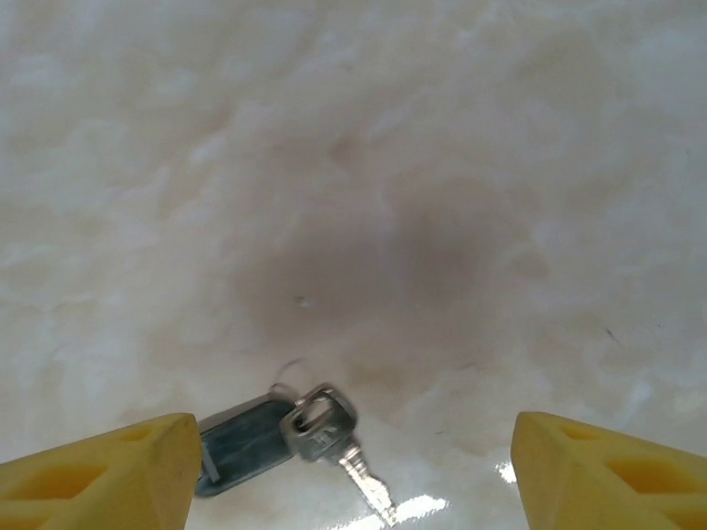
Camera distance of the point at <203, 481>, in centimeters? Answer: It's 15.1 cm away.
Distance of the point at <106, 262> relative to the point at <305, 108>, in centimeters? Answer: About 9.7 cm, straight-line.
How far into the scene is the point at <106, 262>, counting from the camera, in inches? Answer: The point at <106, 262> sits about 6.6 in away.
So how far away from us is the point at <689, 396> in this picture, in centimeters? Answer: That's 14.1 cm.
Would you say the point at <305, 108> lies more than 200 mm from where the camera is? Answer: Nope
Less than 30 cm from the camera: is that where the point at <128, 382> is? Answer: Yep
